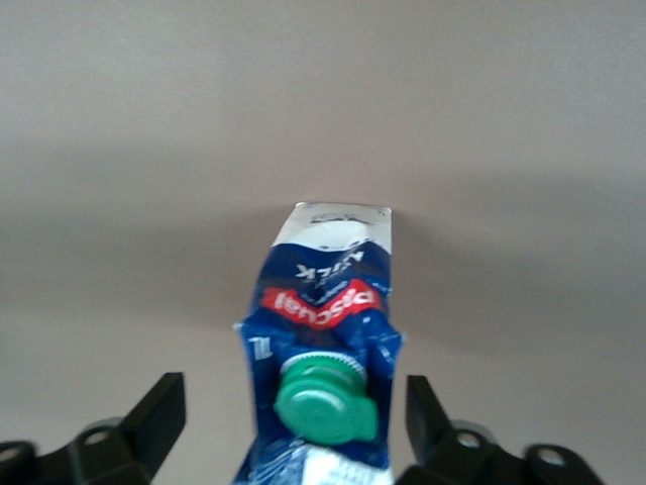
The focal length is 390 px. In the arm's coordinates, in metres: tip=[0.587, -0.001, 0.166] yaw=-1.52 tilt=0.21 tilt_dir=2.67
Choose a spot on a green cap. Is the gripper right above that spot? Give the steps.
Green cap: pixel (324, 404)
Where the gripper would land: (299, 386)
Error right in the picture ≈ 0.014 m
Error up in the picture ≈ 0.019 m (measured parallel to the ground, though from here the point appears below the landing spot)
Picture right, in the arm's axes = (cos(yaw), sin(yaw)) = (cos(-1.52), sin(-1.52)) = (0.051, -0.999)
Picture up, in the arm's axes = (-sin(yaw), cos(yaw)) = (0.999, 0.051)
Move = error right × picture right + error up × picture up = 0.014 × (0.051, -0.999) + 0.019 × (0.999, 0.051) = (0.020, -0.013) m
Goal = tip + move = (0.587, -0.001) + (0.020, -0.013) = (0.607, -0.014) m
Length of the move = √(0.020² + (-0.013)²) = 0.024 m
Lined up (within 0.02 m)? 0.024 ≥ 0.02, so no
